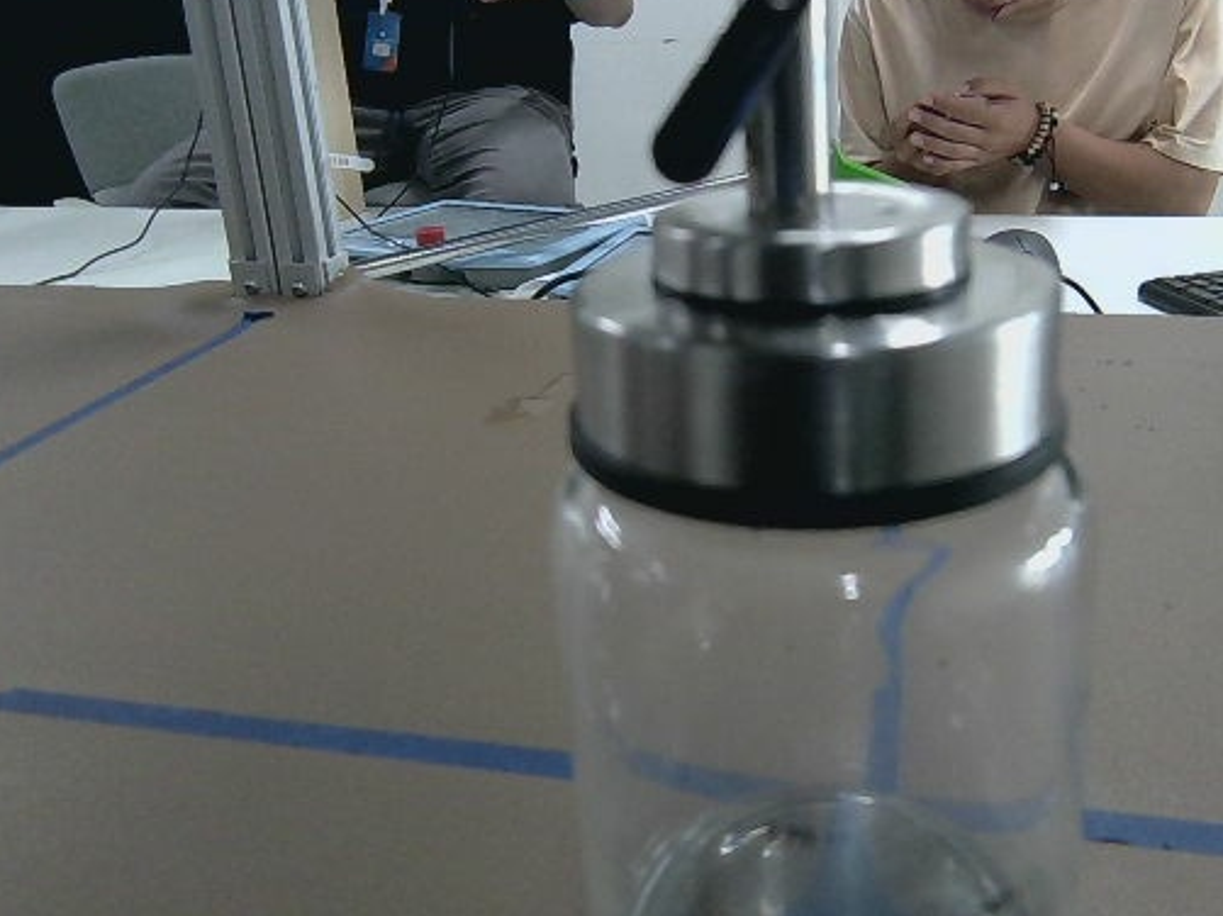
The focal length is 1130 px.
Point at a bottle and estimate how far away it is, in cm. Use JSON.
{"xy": [819, 554], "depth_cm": 9.9}
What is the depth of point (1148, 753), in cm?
28.9
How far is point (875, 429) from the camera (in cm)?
9.7
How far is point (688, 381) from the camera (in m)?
0.098
